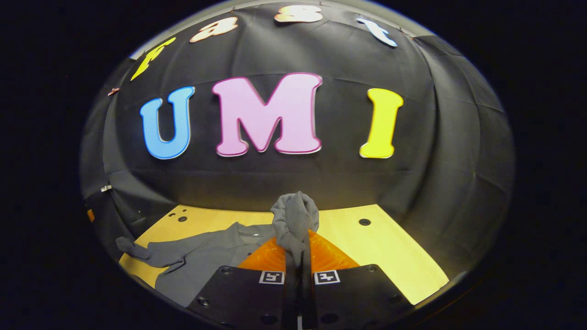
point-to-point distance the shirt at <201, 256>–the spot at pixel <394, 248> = 645mm.
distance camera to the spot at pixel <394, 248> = 338mm.
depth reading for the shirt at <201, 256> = 330mm.
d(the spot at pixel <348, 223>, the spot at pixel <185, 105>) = 827mm.
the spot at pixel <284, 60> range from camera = 369mm.
